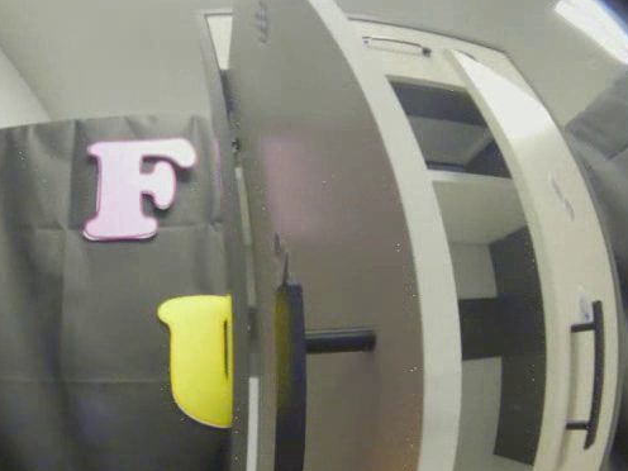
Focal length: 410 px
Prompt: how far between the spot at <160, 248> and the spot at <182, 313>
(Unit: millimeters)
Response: 126

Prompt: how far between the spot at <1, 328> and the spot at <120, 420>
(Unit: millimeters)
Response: 265

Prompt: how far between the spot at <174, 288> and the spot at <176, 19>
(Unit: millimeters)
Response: 1165

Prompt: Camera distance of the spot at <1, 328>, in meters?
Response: 0.479

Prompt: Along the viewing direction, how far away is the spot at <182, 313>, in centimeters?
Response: 57.4

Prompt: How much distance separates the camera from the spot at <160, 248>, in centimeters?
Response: 61.0

